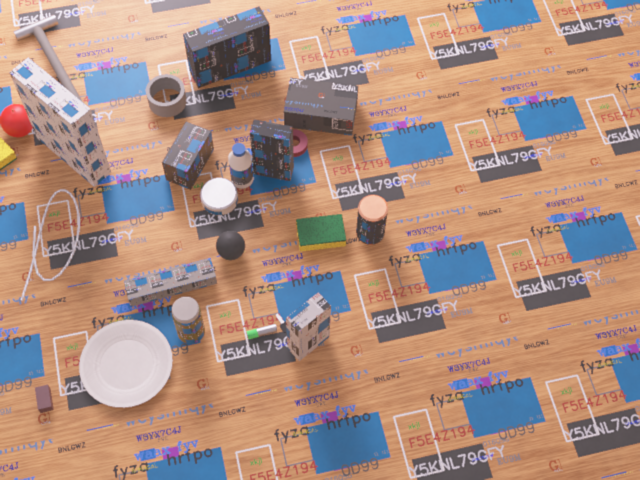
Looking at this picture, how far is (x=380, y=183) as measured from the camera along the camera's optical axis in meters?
2.431

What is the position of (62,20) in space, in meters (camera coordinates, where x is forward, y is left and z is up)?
(2.646, 0.662, 0.565)

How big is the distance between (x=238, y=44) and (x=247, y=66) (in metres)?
0.099

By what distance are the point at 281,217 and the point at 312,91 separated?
0.324 m

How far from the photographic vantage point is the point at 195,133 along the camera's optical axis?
7.853ft

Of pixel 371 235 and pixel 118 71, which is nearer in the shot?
pixel 371 235

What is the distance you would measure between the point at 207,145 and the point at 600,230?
0.935 meters

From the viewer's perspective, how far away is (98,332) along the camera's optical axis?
2236 millimetres

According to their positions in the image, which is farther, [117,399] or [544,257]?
[544,257]

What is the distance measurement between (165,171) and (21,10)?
0.657 metres

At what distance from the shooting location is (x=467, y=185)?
2.431 metres

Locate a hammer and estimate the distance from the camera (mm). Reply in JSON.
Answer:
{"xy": [48, 49], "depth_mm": 2571}

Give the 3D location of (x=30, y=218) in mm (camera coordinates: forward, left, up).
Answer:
(2379, 670, 50)

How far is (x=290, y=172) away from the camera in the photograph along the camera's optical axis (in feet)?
7.891

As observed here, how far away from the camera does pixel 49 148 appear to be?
97.05 inches

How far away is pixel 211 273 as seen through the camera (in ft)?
7.467

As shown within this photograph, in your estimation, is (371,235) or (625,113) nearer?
(371,235)

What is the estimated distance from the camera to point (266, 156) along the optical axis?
235.5cm
